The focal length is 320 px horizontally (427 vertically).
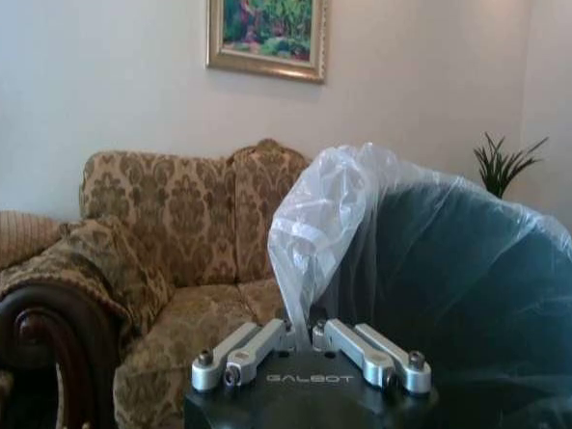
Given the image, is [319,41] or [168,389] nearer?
[168,389]

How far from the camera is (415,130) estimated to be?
2.540 m

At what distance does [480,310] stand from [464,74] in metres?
2.945

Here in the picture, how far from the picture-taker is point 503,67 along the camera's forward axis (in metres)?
2.869

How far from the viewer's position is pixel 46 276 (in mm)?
960

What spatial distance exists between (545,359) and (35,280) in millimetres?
1191

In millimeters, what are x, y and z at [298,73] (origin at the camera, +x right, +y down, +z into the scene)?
(80, -720, 2120)

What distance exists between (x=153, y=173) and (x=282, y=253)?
1.521m

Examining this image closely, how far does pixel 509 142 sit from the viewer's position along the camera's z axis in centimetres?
298.0

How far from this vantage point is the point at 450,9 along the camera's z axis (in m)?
2.573

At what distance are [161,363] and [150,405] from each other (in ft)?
0.328

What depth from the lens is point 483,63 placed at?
276.6cm

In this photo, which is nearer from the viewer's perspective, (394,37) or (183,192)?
(183,192)

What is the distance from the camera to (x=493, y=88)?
2838 millimetres

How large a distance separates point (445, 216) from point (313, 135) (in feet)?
6.550

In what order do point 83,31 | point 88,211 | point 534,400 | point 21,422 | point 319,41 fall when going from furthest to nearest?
point 319,41, point 83,31, point 88,211, point 21,422, point 534,400

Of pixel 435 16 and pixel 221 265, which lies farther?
pixel 435 16

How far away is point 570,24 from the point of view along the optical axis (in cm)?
269.4

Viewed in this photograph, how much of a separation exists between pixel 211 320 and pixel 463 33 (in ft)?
8.930

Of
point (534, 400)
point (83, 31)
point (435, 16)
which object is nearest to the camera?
point (534, 400)

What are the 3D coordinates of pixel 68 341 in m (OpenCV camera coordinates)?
(-0.674, 0.296, 0.960)

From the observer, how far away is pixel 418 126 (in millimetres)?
2549

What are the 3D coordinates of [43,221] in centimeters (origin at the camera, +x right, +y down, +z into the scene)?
(-112.5, 2.3, 143.1)
